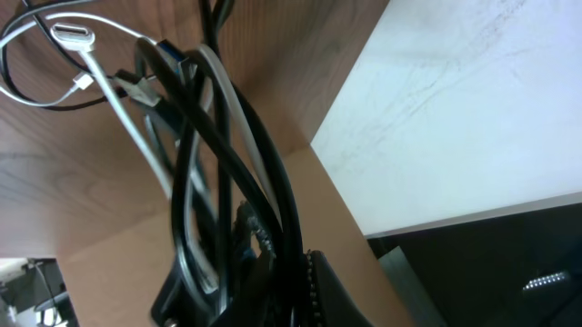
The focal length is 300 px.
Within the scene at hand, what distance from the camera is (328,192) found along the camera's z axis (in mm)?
991

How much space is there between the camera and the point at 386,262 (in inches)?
37.20

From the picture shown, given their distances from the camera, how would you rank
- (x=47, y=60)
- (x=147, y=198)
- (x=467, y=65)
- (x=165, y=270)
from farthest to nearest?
(x=165, y=270), (x=147, y=198), (x=467, y=65), (x=47, y=60)

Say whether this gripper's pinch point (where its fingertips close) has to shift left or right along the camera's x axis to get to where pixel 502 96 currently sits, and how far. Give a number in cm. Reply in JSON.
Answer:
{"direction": "right", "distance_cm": 26.4}

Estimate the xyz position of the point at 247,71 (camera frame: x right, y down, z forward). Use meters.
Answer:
(-0.067, -0.137, 0.436)

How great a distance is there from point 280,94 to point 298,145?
1.379 feet

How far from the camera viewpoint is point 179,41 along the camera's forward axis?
31.9 cm

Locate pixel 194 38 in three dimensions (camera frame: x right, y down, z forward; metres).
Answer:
(-0.110, -0.140, 0.327)

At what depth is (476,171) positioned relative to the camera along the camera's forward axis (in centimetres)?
45.4

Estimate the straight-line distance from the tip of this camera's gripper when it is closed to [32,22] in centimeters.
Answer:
28.3

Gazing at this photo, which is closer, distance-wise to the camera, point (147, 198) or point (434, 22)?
point (434, 22)

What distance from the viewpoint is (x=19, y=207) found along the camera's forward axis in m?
0.465

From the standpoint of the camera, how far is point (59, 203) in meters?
0.521

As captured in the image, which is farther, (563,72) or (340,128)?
(340,128)

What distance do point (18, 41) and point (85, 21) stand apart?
5.2cm

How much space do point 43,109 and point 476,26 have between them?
19.87 inches

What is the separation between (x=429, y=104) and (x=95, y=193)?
621mm

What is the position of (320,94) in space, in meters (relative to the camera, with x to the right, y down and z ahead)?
(0.062, -0.156, 0.666)

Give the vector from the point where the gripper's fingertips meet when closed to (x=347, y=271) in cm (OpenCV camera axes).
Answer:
(17.1, 30.0, 82.2)

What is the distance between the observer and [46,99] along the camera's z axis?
0.303m

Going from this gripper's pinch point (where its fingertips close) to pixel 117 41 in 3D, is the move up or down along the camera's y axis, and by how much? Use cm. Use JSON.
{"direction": "up", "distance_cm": 15.2}

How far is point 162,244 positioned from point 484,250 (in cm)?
84.3

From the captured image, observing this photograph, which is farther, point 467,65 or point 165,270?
point 165,270

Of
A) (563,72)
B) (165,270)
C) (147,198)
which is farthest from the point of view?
(165,270)

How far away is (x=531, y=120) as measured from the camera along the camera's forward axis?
35.0cm

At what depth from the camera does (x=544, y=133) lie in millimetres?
344

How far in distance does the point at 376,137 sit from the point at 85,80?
535mm
